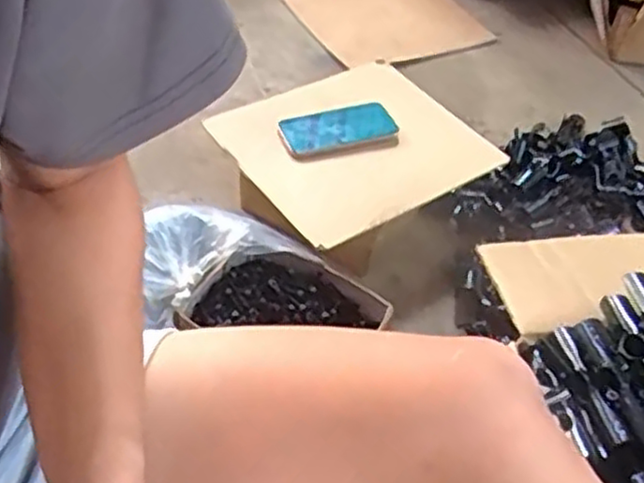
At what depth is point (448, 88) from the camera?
1.258m

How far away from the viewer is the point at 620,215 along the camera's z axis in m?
0.989

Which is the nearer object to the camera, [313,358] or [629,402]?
[313,358]

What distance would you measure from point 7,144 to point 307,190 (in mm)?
553

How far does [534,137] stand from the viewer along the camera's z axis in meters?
1.075

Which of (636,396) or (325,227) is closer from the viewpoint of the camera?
(636,396)

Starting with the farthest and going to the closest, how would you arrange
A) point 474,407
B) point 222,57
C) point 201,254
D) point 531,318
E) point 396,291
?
point 396,291 > point 201,254 > point 531,318 > point 474,407 > point 222,57

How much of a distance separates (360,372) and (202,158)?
61.4 centimetres

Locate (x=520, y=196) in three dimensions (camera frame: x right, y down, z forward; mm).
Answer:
(268, -60, 993)

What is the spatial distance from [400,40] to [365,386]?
3.230 feet

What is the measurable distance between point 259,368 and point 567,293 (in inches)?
14.82

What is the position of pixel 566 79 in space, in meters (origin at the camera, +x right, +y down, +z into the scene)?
(0.404, -0.267, 1.230)

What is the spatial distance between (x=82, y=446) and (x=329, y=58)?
3.350 feet

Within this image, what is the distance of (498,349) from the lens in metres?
0.491

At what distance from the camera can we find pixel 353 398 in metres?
0.459

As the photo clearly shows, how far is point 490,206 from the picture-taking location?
99.8cm

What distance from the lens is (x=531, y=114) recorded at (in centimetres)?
118.6

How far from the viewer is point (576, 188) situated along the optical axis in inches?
39.21

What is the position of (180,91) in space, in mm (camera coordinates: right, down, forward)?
(-68, -72, 351)

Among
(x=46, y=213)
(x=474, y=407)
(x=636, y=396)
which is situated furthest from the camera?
(x=636, y=396)

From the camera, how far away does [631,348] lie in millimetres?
658

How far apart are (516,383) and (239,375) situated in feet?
0.606
